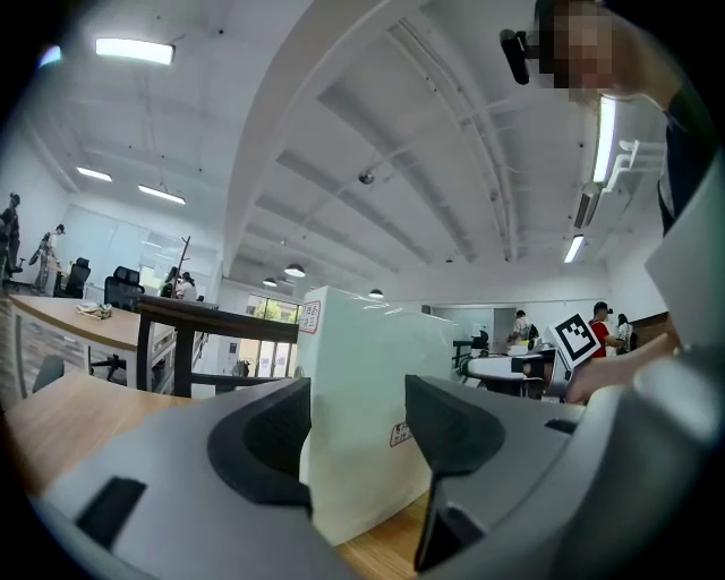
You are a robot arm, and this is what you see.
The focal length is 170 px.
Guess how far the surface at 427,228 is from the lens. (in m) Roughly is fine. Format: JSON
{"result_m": 4.33}
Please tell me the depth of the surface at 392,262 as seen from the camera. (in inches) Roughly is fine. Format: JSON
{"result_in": 269}
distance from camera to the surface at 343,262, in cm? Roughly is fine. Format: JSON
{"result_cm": 691}
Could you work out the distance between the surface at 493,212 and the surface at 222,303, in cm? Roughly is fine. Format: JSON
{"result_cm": 917}
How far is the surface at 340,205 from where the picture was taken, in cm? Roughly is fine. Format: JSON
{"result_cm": 389}
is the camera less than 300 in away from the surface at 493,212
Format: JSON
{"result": true}
